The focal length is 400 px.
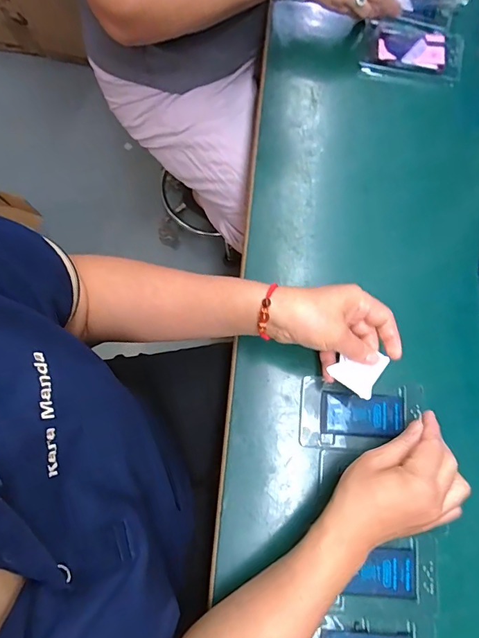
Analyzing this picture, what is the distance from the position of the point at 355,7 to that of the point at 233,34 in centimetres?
22.7

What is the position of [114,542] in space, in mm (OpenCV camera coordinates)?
(-81, 146, 252)

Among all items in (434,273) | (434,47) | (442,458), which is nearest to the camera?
(442,458)

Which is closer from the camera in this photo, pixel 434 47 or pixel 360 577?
pixel 360 577

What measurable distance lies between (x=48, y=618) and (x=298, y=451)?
266 millimetres

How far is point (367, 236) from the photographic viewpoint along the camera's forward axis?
0.490m

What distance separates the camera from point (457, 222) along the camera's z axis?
491mm

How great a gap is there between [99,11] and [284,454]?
0.568m

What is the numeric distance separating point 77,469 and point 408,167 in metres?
0.499

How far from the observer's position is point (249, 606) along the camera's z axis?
31.4 cm

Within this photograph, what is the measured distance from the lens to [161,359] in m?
0.639

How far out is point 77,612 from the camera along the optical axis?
0.213 meters

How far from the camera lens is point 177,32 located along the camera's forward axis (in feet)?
1.831

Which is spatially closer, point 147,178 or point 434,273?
point 434,273

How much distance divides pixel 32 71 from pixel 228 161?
47.45 inches

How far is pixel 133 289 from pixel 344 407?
0.245m

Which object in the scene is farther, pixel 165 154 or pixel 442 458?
pixel 165 154

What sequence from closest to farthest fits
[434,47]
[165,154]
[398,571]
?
[398,571] < [434,47] < [165,154]

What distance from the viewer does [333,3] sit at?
524 millimetres

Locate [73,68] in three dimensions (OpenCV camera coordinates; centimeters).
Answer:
(-56.2, -84.0, 149.1)

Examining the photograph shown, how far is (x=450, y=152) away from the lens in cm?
51.8

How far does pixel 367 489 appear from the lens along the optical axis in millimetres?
314

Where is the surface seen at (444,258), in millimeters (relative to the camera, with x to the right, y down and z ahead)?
(242, -68, 476)
